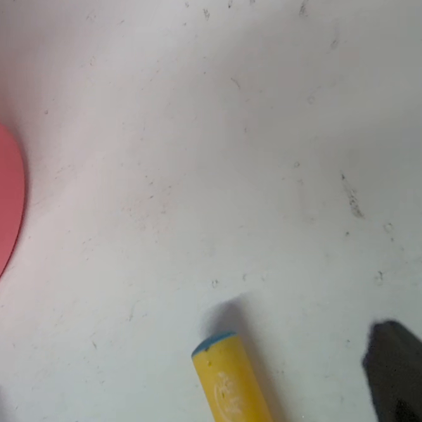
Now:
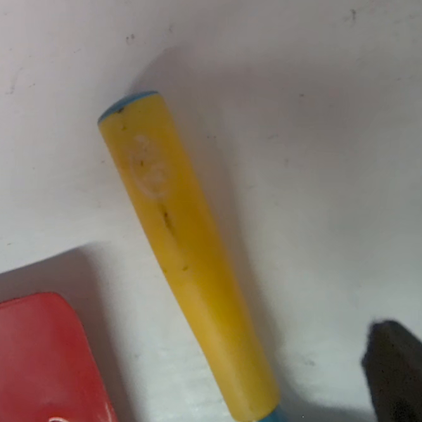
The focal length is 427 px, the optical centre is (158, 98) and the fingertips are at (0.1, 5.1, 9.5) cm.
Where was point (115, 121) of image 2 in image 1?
[203, 357]
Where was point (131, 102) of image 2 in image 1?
[215, 343]
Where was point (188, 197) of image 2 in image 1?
out of view
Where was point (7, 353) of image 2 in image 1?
out of view
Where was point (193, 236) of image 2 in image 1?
out of view
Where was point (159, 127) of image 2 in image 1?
[236, 365]
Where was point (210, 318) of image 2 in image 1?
out of view
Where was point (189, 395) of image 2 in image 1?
out of view
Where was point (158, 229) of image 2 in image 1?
out of view
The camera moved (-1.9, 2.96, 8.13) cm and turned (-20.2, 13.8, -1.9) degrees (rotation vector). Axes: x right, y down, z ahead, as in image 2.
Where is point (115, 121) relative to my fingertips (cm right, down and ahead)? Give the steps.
Match in image 1: (203, 357)
Lens distortion: small, but non-square pixels can throw off triangulation
Depth by eye ≈ 14.5 cm
Right of the camera = (x − centre x) × depth / focal length = (115 − 158) × 14.5 / 427 = -1.5 cm
Down from the camera = (y − centre y) × depth / focal length = (121 − 98) × 14.5 / 427 = 0.8 cm
From the fingertips = (right, down, depth) − fingertips = (-1.5, 0.8, 14.5) − (0.1, 5.1, 9.5) = (-1.6, -4.3, 5.0) cm
Between the fingers? no
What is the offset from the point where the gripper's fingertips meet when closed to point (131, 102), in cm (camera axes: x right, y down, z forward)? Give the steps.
Match in image 1: (215, 343)
Lens distortion: small, but non-square pixels can throw off triangulation
Depth by eye ≈ 14.5 cm
Right of the camera = (x − centre x) × depth / focal length = (131 − 158) × 14.5 / 427 = -0.9 cm
Down from the camera = (y − centre y) × depth / focal length = (102 − 98) × 14.5 / 427 = 0.1 cm
From the fingertips = (right, down, depth) − fingertips = (-0.9, 0.1, 14.5) − (0.1, 5.1, 9.5) = (-1.0, -5.0, 5.0) cm
Between the fingers? no
